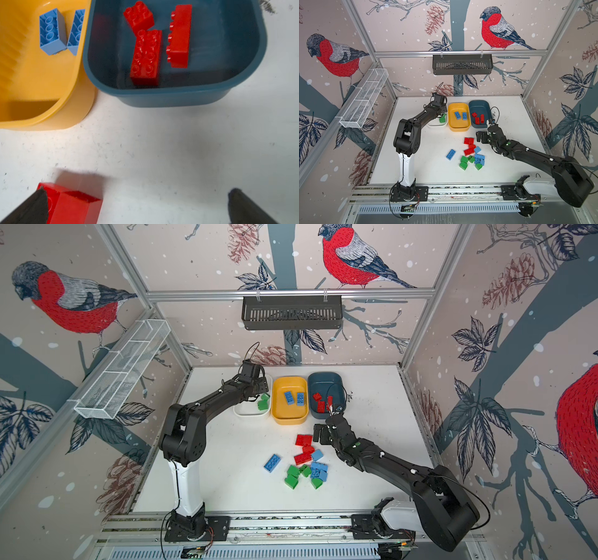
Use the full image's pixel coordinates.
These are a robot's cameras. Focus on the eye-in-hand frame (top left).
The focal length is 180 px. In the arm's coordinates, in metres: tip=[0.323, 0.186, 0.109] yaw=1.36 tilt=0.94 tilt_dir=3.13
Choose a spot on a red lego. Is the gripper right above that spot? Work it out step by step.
Red lego: at (73, 221)
Spot straight below the gripper: (162, 193)
Gap right in the picture ≈ -0.074 m
Gap up in the picture ≈ -0.020 m
Picture right, in the arm's axes = (cos(yaw), sin(yaw)) = (cos(1.36), sin(1.36)) = (0.209, 0.978)
Picture up, in the arm's axes = (-sin(yaw), cos(yaw)) = (-0.978, 0.209)
Move = gap right * picture right + gap up * picture up = -0.074 * (0.209, 0.978) + (-0.020) * (-0.978, 0.209) = (0.004, -0.077) m
Goal = tip + move = (0.323, 0.186) + (0.004, -0.077) = (0.327, 0.109) m
Distance to move = sqrt(0.004^2 + (-0.077)^2) = 0.077 m
Lined up (within 0.02 m)? 0.077 >= 0.02, so no
